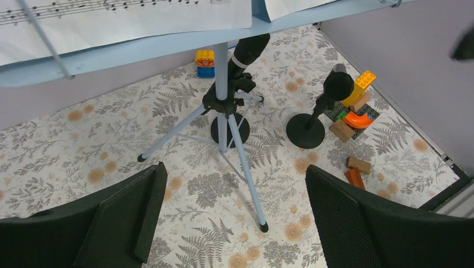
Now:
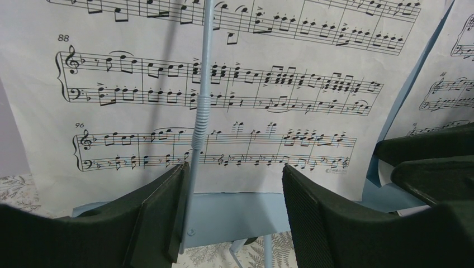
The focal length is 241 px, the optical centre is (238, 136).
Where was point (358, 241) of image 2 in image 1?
on the gripper
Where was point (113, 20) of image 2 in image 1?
out of view
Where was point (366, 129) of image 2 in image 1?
out of view
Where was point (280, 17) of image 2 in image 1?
out of view
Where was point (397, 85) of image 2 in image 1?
out of view
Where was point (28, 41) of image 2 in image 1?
out of view
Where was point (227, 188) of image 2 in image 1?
[115, 35]
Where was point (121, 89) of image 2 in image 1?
out of view
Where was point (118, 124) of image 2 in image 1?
out of view
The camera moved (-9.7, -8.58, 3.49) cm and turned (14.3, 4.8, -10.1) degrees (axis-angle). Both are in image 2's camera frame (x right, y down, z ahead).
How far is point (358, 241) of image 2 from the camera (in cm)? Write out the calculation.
In image 1: it moves with the camera, so can't triangulate
Estimated depth ≈ 5.5 cm
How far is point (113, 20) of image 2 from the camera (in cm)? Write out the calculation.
In image 1: out of view, so can't triangulate
Estimated depth ≈ 9.8 cm
